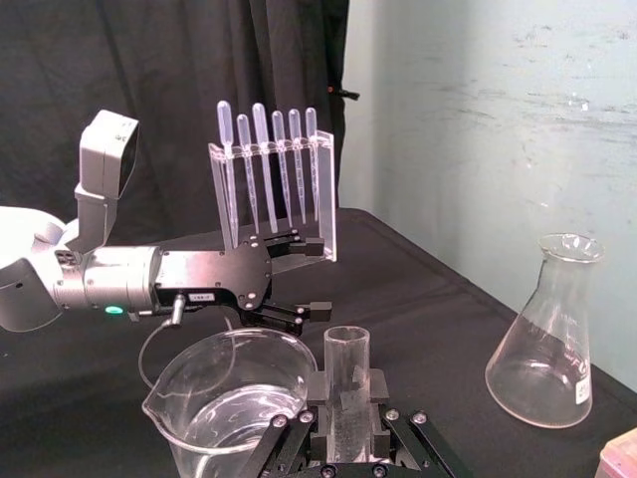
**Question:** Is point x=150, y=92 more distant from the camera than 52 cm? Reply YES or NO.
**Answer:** YES

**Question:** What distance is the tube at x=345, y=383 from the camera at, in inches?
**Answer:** I'd estimate 5.8 in.

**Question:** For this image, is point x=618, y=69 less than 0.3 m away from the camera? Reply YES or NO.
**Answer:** NO

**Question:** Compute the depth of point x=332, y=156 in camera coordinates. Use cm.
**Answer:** The camera is 53.7 cm from point x=332, y=156.

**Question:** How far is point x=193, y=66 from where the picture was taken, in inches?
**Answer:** 39.7 in, roughly.

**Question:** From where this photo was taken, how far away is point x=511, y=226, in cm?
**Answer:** Its depth is about 78.7 cm.

